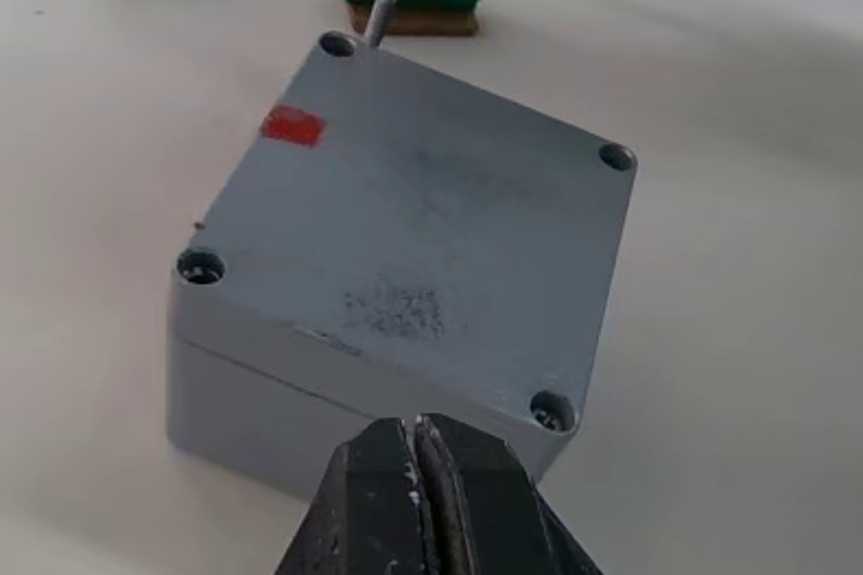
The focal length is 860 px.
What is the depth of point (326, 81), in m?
0.163
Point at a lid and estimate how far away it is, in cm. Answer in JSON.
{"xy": [416, 232], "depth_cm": 14.4}
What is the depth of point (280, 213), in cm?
14.0
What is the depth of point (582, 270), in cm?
14.9
